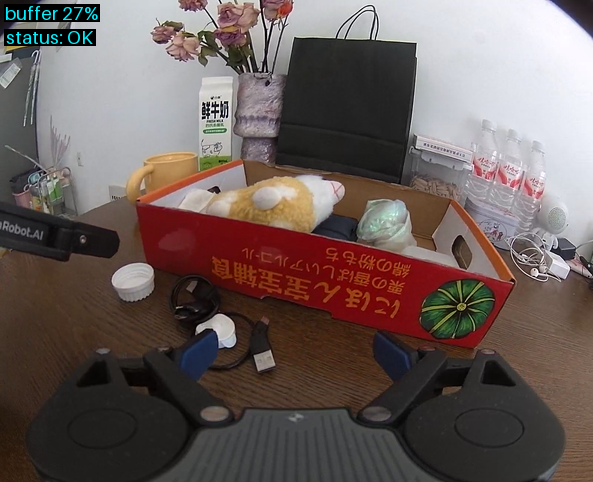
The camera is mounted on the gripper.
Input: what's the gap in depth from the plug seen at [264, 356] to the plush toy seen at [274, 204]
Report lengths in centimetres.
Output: Roughly 3.3 centimetres farther from the camera.
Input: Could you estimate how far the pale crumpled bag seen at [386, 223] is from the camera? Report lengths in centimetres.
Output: About 26.8 centimetres.
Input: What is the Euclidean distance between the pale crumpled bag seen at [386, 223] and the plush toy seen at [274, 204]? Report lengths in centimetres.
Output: 12.5 centimetres
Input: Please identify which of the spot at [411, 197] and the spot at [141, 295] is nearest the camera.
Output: The spot at [141, 295] is nearer.
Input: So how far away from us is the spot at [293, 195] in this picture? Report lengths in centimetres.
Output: About 20.9 centimetres from the camera.
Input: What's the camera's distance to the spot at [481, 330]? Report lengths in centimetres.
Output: The depth is 18.4 centimetres.
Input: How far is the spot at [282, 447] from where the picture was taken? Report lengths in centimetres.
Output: Roughly 4.5 centimetres.
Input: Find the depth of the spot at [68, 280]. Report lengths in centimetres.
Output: It's about 22.4 centimetres away.
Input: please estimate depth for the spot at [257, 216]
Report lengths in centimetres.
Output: Looks like 21.1 centimetres.
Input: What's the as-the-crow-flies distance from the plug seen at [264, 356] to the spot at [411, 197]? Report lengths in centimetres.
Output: They're about 31.0 centimetres apart.
